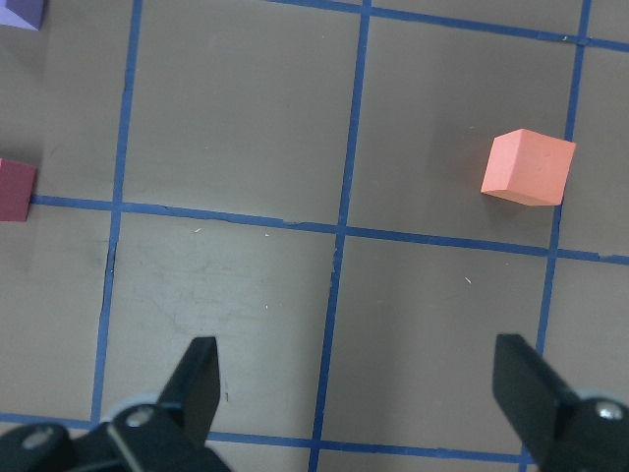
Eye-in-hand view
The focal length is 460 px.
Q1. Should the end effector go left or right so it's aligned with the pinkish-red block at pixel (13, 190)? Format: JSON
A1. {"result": "left"}

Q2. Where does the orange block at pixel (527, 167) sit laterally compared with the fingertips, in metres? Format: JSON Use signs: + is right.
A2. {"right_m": 0.180}

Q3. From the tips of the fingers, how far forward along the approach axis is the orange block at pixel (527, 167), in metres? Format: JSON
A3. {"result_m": 0.306}

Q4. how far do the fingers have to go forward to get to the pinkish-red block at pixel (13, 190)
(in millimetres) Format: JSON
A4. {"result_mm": 293}

